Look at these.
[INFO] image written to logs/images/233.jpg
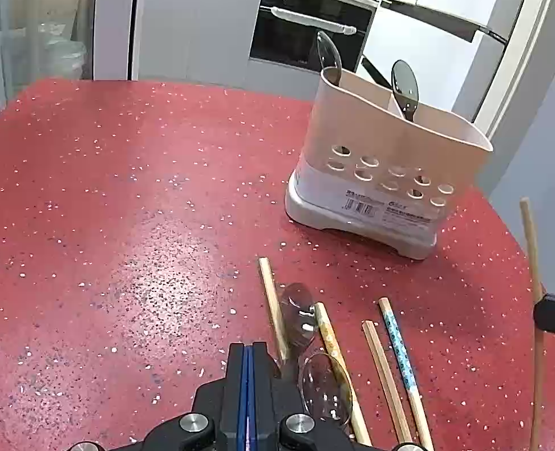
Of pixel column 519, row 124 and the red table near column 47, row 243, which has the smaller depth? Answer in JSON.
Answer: {"estimate": "red table near column 47, row 243"}
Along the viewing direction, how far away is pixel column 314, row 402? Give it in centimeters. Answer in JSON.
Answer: {"estimate_cm": 18.8}
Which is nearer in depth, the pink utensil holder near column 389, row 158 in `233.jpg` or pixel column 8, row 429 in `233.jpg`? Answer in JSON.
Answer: {"estimate": "pixel column 8, row 429 in `233.jpg`"}
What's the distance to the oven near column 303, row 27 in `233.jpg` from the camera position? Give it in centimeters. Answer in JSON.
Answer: {"estimate_cm": 169.9}
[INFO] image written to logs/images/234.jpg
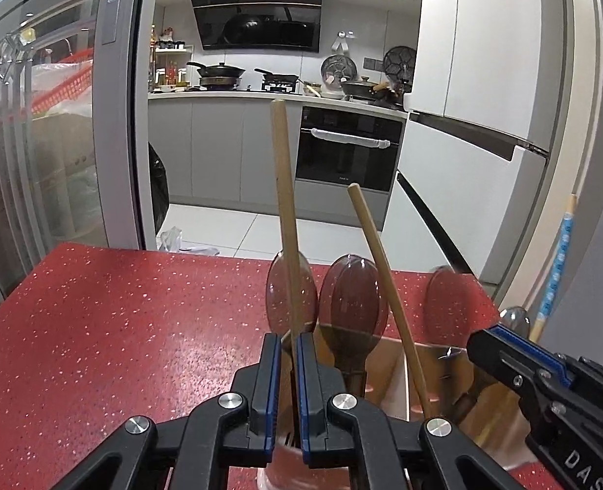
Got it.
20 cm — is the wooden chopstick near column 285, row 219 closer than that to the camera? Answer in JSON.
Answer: {"estimate": true}
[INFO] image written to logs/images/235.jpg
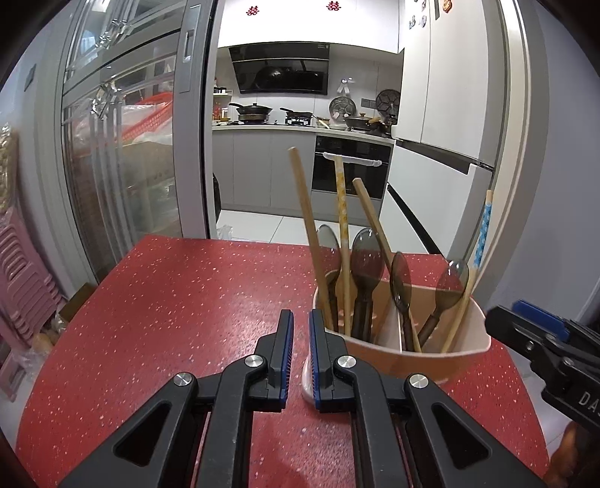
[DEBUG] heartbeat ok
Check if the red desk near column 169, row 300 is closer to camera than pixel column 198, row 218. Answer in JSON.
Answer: {"estimate": true}
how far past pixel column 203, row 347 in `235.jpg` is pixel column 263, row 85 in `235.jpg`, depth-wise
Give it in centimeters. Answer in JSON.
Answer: {"estimate_cm": 152.1}
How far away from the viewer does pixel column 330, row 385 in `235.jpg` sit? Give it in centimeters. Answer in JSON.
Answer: {"estimate_cm": 7.0}
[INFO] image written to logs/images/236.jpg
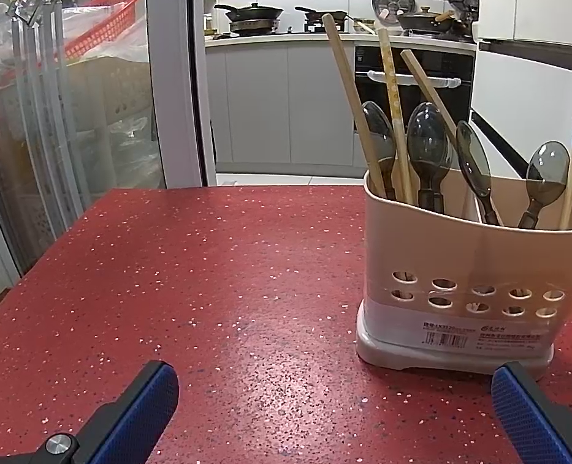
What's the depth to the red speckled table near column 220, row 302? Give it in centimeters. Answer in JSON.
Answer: {"estimate_cm": 33.7}
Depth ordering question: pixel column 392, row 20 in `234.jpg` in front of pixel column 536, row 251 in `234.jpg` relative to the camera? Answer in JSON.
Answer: {"estimate": false}
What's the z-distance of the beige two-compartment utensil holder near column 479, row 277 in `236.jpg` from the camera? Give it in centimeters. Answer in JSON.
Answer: {"estimate_cm": 19.4}
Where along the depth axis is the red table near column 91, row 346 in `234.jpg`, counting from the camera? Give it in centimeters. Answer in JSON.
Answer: {"estimate_cm": 25.9}
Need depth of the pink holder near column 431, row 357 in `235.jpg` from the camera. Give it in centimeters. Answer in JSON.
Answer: {"estimate_cm": 13.3}
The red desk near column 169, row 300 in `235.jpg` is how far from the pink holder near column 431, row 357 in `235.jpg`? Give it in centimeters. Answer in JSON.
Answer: {"estimate_cm": 36.2}
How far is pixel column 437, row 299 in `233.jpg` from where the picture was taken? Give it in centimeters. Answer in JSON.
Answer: {"estimate_cm": 29.5}
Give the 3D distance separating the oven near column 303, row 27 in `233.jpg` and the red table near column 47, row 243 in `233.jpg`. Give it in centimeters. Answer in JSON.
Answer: {"estimate_cm": 185.9}
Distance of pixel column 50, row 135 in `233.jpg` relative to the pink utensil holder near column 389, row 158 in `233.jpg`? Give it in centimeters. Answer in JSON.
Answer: {"estimate_cm": 37.8}
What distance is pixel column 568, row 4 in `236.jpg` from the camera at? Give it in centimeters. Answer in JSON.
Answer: {"estimate_cm": 44.7}
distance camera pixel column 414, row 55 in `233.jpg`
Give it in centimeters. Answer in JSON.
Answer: {"estimate_cm": 84.5}
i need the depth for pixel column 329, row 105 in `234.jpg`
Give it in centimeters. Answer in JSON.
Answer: {"estimate_cm": 160.7}
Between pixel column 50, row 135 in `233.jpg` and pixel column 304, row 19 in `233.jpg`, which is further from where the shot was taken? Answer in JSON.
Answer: {"estimate": "pixel column 304, row 19 in `233.jpg`"}
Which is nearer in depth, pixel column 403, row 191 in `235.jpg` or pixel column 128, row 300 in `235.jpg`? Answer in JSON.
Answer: {"estimate": "pixel column 128, row 300 in `235.jpg`"}
